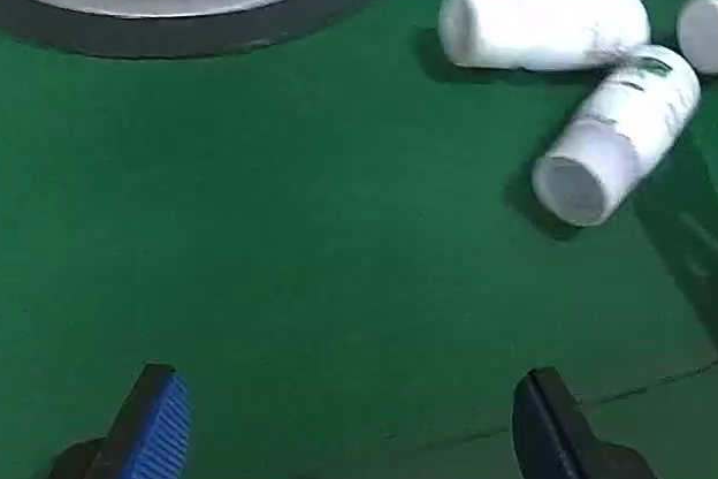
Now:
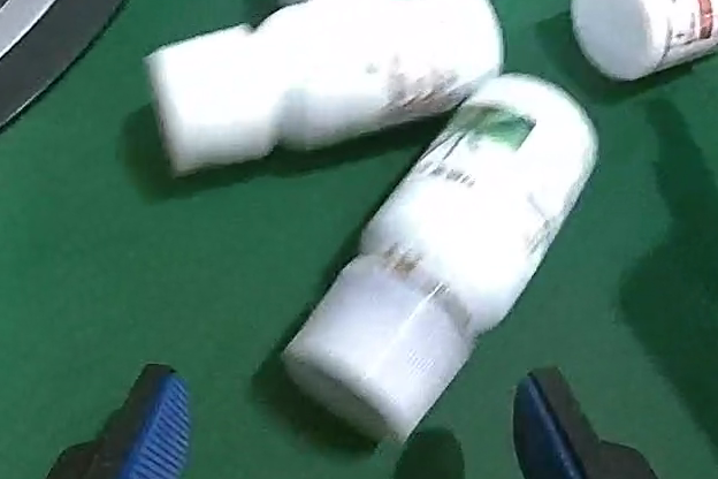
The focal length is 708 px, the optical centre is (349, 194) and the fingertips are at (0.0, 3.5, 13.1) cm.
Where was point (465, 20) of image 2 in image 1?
[631, 12]
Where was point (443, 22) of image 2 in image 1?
[619, 10]
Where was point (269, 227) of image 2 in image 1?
[509, 110]
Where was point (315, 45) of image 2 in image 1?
[549, 8]
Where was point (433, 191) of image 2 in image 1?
[624, 91]
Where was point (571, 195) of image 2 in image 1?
[682, 125]
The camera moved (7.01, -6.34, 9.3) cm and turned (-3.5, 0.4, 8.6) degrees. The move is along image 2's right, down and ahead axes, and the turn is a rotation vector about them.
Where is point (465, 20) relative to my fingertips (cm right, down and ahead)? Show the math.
In image 1: (631, 12)
Lens distortion: too large to triangulate
Depth: about 16.2 cm
Right of the camera = (x - centre x) * depth / focal length = (465 - 349) * 16.2 / 708 = 2.7 cm
Down from the camera = (y - centre y) * depth / focal length = (20 - 194) * 16.2 / 708 = -4.0 cm
Offset = (right, down, depth) - fingertips = (2.7, -4.0, 16.2) - (0.0, 3.5, 13.1) = (2.7, -7.5, 3.1) cm
If I closed now, would that point be between the fingertips? no
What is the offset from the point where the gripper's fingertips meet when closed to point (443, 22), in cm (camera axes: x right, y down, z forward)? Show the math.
In image 1: (619, 10)
Lens distortion: too large to triangulate
Depth: about 16.0 cm
Right of the camera = (x - centre x) * depth / focal length = (443 - 349) * 16.0 / 708 = 2.1 cm
Down from the camera = (y - centre y) * depth / focal length = (22 - 194) * 16.0 / 708 = -3.9 cm
Offset = (right, down, depth) - fingertips = (2.1, -3.9, 16.0) - (0.0, 3.5, 13.1) = (2.1, -7.4, 2.9) cm
If I closed now, would that point be between the fingertips? no
